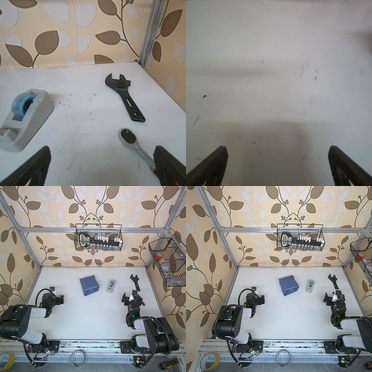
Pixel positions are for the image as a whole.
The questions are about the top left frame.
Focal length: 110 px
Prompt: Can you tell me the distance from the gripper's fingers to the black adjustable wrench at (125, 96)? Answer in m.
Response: 0.215 meters from the fingertips.

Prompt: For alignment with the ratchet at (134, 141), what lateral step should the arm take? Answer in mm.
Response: Around 62 millimeters to the right.

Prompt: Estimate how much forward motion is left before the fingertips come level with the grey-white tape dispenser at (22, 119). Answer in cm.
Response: 9.9 centimeters or so.

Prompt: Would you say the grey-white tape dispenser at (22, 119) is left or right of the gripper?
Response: Left, I think.

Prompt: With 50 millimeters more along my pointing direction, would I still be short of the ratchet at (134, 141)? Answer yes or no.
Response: yes

